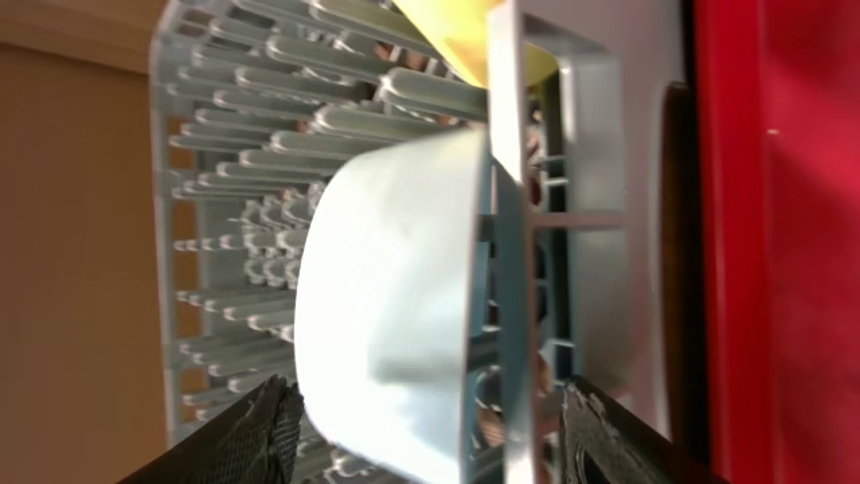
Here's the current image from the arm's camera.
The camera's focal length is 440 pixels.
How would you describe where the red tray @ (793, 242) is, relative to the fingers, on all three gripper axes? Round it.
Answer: 0.12 meters right / 0.01 meters up / 0.06 meters forward
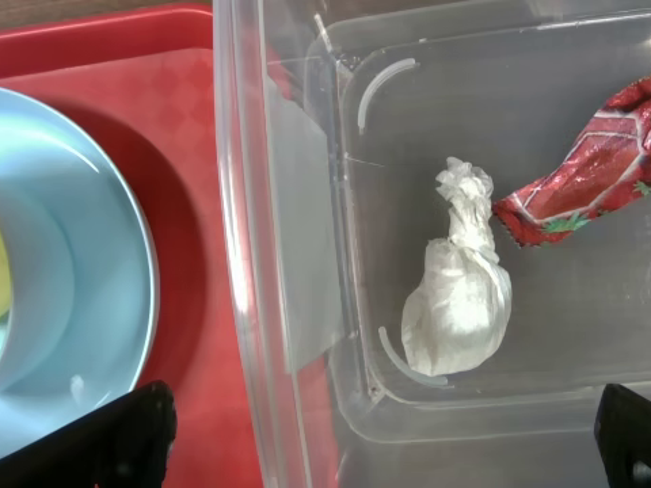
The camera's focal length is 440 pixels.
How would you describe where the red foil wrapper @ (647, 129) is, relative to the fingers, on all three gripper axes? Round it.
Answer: 0.11 meters right / 0.04 meters up / 0.11 meters forward
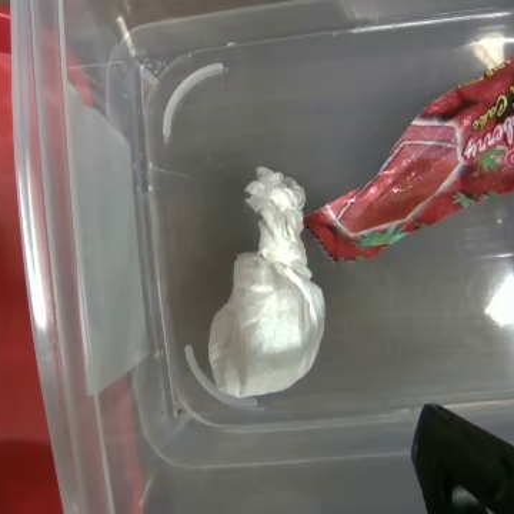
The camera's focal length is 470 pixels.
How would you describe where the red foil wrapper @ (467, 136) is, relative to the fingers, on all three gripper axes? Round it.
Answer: 0.11 meters right / 0.04 meters up / 0.11 meters forward
